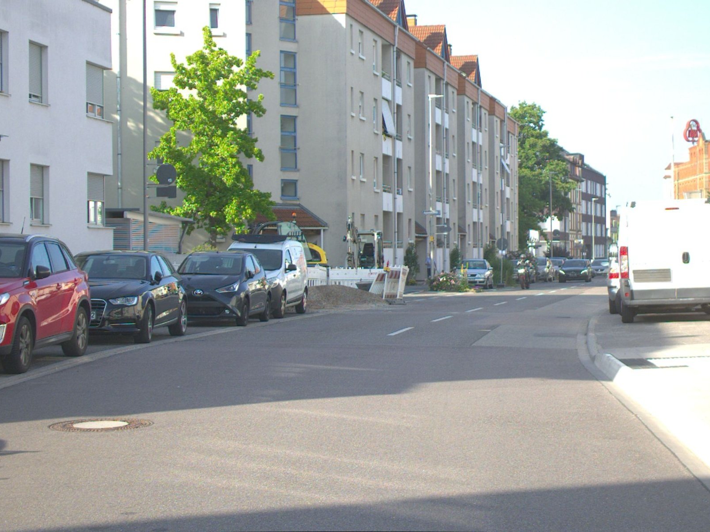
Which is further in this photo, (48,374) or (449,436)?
(48,374)

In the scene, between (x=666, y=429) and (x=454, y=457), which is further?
(x=666, y=429)

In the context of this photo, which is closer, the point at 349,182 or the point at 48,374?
the point at 48,374

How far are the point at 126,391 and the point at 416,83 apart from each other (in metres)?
64.9

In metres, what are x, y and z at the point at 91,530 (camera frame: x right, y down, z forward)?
(-1.38, 1.38, 7.95)

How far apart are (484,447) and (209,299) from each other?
18169mm

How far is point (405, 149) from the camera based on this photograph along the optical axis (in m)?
76.1

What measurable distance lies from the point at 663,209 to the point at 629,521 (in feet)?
67.6

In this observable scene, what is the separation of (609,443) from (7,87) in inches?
928

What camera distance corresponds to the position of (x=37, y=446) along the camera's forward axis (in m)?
11.3

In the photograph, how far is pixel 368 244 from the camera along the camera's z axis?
61659mm

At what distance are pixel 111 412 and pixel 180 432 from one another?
157 cm

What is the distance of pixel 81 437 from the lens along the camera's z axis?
1172 centimetres

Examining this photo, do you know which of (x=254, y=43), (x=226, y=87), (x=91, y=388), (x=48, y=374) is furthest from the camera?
(x=254, y=43)

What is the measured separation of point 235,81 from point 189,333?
36905mm

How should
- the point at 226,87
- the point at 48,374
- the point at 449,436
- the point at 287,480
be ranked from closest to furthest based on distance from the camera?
the point at 287,480
the point at 449,436
the point at 48,374
the point at 226,87

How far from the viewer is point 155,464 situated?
407 inches

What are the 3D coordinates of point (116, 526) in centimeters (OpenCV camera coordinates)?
(-126, 137, 807)

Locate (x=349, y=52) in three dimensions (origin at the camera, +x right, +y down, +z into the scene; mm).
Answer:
(-264, -9210, 66127)

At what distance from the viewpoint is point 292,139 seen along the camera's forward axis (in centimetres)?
6565

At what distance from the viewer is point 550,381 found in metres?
16.8

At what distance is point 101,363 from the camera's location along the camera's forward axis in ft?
62.7

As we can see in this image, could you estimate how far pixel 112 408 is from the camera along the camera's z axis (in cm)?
1384
